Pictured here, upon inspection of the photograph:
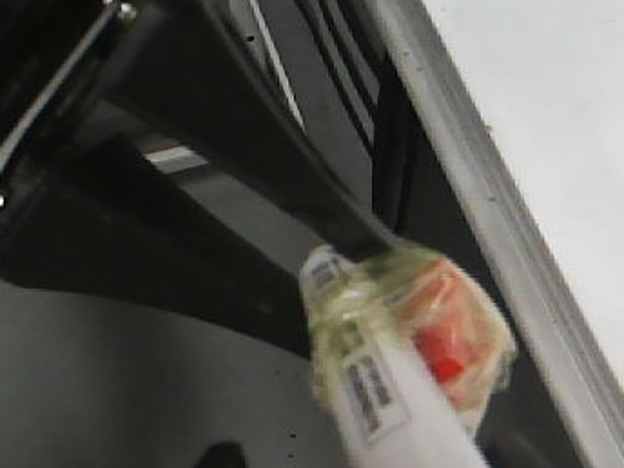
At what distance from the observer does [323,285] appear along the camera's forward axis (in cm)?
15.2

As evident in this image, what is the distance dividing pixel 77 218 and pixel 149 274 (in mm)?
16

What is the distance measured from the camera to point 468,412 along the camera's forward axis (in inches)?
5.07

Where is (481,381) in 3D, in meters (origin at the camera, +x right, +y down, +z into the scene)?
(0.025, 0.022, 0.129)

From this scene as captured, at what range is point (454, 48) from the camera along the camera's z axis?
31.1 centimetres

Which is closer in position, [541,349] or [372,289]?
[372,289]

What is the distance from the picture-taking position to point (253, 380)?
3.901 feet

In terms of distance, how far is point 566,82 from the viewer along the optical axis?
0.274 m

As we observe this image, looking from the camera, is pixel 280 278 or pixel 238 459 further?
pixel 280 278

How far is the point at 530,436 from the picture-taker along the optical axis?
26.8 centimetres

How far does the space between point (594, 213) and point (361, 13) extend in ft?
0.479

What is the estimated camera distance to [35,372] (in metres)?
1.213

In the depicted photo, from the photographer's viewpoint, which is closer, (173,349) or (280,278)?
(280,278)

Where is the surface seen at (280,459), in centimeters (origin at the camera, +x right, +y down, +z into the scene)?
(-4.0, 28.7, 112.8)

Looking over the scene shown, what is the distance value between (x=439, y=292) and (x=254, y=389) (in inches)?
42.10

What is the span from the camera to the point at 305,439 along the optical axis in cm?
114.0

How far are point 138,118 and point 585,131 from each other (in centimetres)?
15.7

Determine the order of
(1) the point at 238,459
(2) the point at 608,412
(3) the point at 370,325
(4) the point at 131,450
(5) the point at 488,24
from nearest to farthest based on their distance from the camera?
1. (1) the point at 238,459
2. (3) the point at 370,325
3. (2) the point at 608,412
4. (5) the point at 488,24
5. (4) the point at 131,450

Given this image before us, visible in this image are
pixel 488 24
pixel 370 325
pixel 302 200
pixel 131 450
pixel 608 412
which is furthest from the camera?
pixel 131 450

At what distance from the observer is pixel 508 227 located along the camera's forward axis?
0.910ft

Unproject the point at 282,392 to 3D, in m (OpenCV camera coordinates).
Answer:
(-0.040, 0.211, 1.178)

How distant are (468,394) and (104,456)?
1.084 metres

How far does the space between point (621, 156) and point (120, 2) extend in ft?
0.521
